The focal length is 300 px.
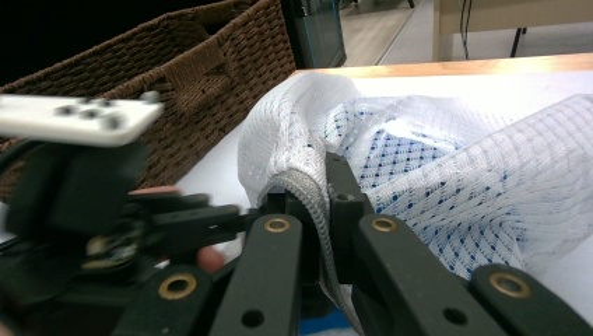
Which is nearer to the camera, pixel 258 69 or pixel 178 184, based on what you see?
pixel 178 184

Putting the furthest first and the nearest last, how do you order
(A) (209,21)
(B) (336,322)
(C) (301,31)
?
(C) (301,31)
(A) (209,21)
(B) (336,322)

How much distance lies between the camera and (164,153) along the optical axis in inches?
12.60

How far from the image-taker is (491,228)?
15.1 cm

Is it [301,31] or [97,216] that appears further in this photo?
[301,31]

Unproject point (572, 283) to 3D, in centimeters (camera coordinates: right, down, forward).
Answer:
(14.4, 6.0, 15.7)

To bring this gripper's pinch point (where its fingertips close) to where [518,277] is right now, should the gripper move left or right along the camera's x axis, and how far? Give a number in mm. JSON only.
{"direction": "right", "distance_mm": 34}

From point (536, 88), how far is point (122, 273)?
1.210ft

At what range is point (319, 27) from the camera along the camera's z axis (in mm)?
1726

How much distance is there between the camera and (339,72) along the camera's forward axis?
1.535 ft

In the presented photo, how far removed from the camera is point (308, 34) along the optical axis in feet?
5.235

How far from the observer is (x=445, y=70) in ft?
1.263

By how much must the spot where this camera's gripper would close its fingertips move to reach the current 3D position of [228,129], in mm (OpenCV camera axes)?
(-94, -59, 276)

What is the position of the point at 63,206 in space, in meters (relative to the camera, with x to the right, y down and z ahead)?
(-0.079, 0.013, 0.102)

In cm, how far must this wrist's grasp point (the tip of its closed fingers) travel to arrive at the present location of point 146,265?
7.9

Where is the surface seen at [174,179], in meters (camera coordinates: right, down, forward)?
(-0.133, 0.012, 0.333)

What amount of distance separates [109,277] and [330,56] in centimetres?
193.0

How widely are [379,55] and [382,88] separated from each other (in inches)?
71.70

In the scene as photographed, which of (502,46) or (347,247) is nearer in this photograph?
(347,247)

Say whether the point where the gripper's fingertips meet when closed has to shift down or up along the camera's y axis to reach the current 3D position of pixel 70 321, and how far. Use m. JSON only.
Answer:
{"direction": "down", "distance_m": 0.045}

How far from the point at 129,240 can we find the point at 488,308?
127mm

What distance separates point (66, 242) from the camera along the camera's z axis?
113 mm

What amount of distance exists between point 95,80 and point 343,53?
1.849 meters

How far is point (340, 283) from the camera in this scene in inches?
3.29

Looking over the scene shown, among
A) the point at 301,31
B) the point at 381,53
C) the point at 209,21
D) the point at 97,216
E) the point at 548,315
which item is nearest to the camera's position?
the point at 548,315

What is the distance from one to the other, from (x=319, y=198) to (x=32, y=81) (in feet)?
1.664

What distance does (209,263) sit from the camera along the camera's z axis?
0.537ft
